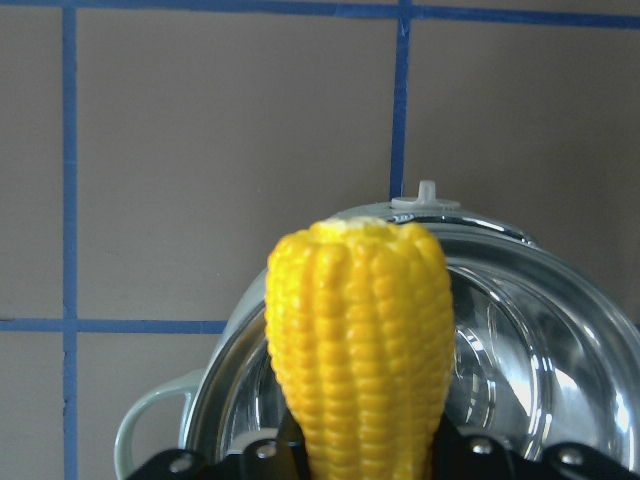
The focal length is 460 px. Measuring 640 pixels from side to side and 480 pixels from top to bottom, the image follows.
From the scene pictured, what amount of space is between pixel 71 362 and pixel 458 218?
0.30 m

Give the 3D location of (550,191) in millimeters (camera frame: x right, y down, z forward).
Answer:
(170, -36, 348)

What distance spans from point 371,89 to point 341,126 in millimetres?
35

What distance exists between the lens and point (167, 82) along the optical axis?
33.5 cm

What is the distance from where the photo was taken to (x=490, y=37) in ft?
1.11

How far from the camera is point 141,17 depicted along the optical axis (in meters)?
0.33

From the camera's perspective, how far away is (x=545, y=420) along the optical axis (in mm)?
292

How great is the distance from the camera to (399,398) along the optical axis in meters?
0.11

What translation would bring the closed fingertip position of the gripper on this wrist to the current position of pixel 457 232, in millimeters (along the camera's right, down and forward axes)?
(51, -62, 56)

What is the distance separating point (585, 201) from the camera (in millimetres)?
349

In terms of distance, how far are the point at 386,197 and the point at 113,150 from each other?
203mm

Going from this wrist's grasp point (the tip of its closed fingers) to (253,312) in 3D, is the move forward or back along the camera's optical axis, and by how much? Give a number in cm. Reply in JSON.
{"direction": "forward", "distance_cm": 5.3}

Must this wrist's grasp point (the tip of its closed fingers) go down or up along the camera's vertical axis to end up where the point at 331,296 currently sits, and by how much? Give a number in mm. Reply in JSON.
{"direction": "up", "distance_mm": 45}

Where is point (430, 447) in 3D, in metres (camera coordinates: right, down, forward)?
(0.027, 0.054, 0.119)

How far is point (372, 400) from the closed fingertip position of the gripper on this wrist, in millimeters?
57

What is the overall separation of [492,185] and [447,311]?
257mm

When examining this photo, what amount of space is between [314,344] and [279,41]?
0.28 metres

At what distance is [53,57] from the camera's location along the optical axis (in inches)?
13.06

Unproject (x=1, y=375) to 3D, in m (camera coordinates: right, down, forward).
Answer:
(-0.241, 0.102, 0.344)

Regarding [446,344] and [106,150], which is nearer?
[446,344]

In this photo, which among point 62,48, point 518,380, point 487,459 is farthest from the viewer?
point 62,48

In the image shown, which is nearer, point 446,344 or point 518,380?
point 446,344

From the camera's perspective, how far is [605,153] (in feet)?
1.14

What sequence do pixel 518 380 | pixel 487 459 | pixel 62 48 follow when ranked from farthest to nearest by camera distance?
pixel 62 48 → pixel 518 380 → pixel 487 459

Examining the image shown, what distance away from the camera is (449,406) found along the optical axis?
331 mm

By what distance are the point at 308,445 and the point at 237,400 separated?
117mm

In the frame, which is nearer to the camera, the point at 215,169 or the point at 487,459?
the point at 487,459
